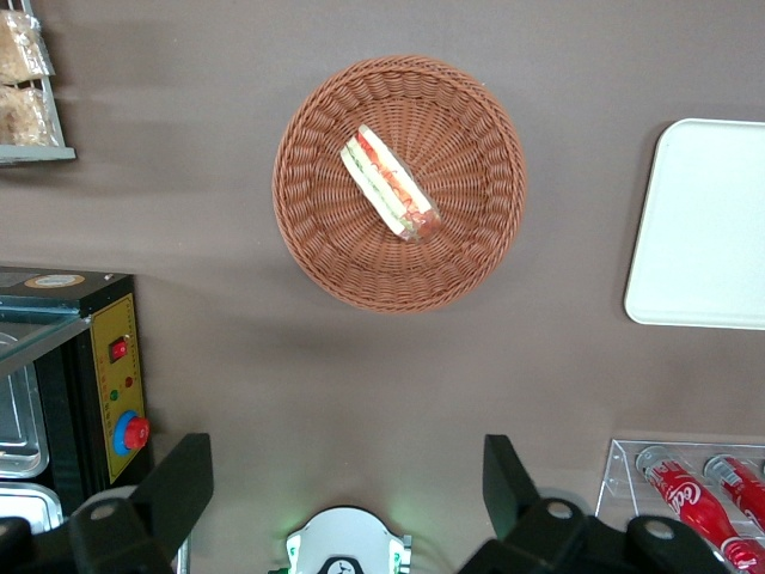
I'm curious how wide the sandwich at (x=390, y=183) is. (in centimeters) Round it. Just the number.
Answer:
5
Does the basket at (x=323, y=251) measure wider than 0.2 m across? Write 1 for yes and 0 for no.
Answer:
1
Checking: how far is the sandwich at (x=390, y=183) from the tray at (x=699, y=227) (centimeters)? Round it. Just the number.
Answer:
42
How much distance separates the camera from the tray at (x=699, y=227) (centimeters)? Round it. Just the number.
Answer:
60
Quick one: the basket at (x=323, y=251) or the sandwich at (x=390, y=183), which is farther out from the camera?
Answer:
basket
